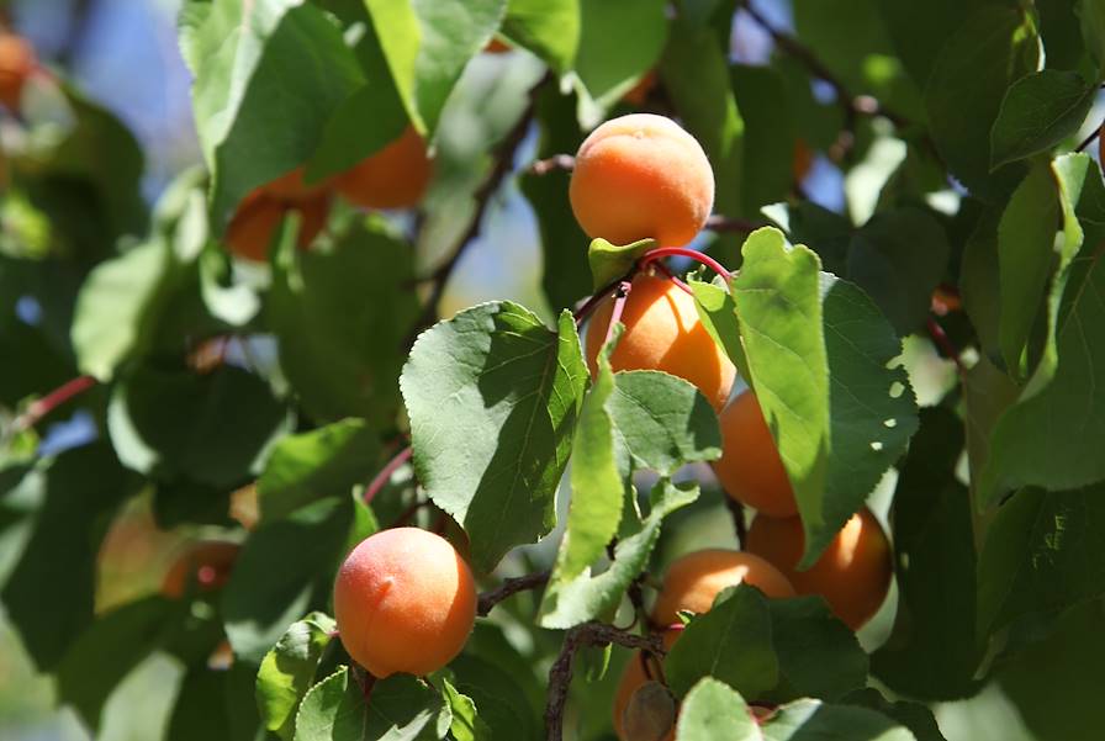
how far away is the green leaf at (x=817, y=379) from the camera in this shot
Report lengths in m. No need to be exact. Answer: 0.51
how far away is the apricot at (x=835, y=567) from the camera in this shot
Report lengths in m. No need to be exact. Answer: 0.61
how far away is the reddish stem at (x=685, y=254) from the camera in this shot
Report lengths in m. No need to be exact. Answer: 0.55
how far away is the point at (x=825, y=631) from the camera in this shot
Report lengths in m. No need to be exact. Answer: 0.56
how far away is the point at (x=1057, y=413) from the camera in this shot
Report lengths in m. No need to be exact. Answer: 0.51
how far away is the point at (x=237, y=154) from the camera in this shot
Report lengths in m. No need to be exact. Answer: 0.64
